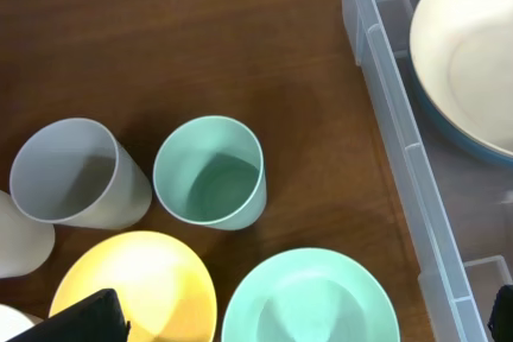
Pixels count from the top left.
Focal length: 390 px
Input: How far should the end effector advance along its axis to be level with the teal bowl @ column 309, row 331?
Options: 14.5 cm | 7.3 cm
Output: 14.5 cm
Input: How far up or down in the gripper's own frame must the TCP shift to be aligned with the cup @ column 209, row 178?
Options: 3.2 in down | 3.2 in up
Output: 3.2 in down
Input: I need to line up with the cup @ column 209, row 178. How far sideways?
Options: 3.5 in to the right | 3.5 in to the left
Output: 3.5 in to the left
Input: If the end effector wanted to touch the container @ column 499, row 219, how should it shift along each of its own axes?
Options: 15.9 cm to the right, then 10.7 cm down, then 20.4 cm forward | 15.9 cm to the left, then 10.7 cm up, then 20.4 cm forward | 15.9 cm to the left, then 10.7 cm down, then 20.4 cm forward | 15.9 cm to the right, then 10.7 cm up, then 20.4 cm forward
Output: 15.9 cm to the right, then 10.7 cm down, then 20.4 cm forward
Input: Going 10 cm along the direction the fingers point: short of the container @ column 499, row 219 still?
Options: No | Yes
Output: Yes
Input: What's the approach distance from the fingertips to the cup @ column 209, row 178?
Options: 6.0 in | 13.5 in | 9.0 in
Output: 9.0 in
